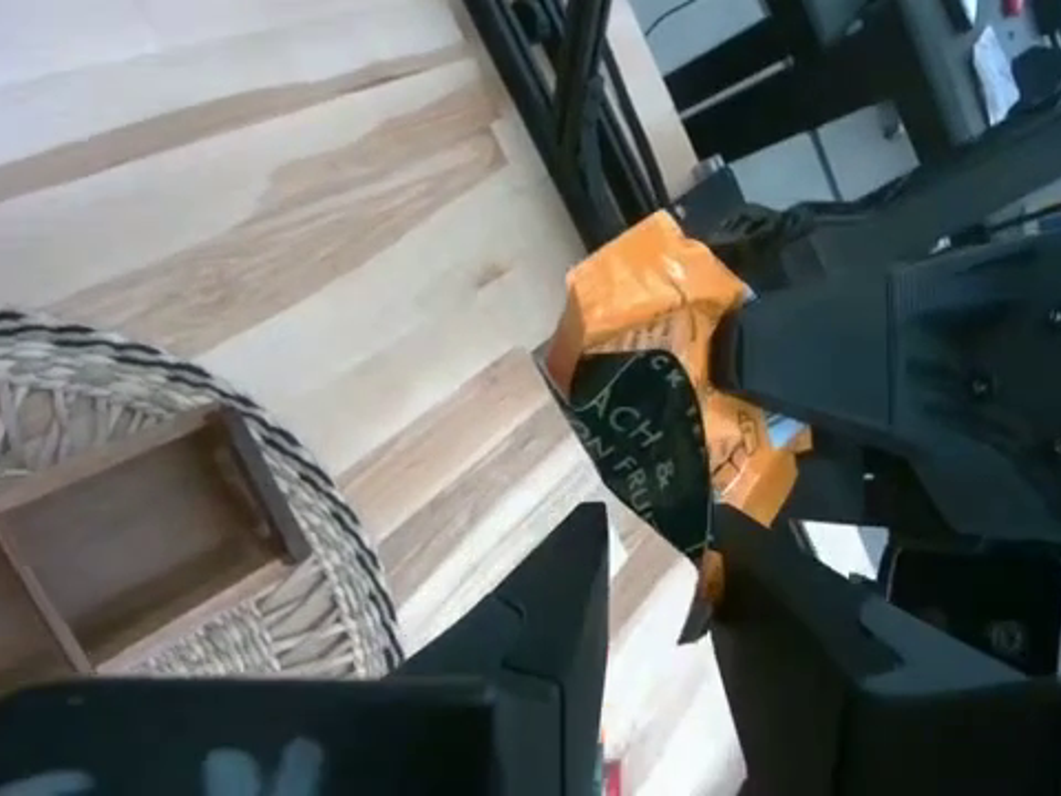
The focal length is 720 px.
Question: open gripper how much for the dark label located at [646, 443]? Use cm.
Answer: approximately 1.6 cm

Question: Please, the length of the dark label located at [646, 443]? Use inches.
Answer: approximately 1.2 in

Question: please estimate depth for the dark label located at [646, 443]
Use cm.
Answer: approximately 10.2 cm

